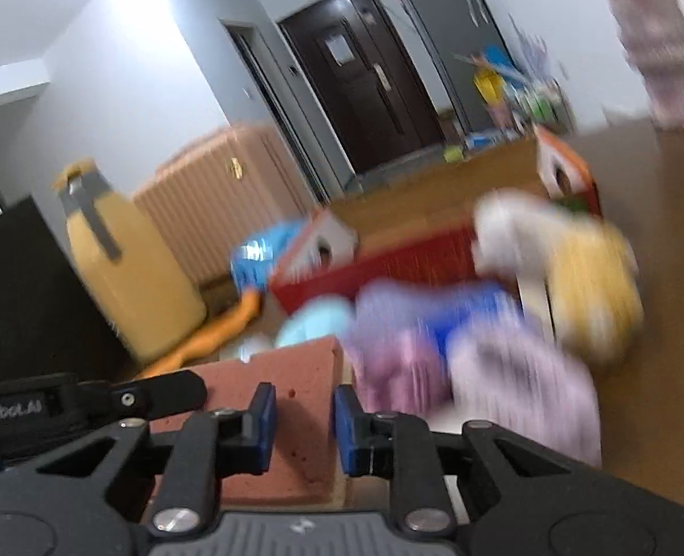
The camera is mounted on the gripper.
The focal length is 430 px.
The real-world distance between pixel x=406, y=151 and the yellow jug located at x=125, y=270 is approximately 452.0 cm.
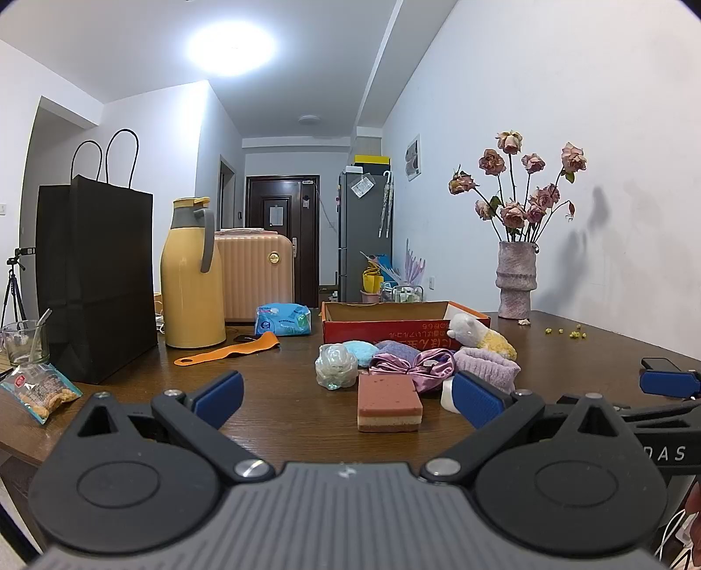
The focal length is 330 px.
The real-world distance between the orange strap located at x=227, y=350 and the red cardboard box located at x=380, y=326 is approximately 30.0 cm.
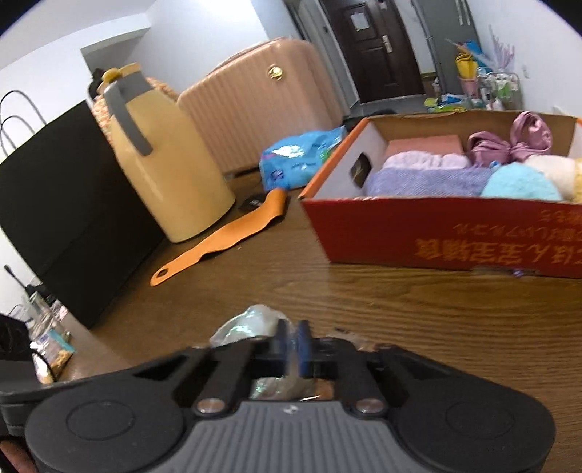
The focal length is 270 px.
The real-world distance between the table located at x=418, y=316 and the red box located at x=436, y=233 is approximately 5.9 cm.
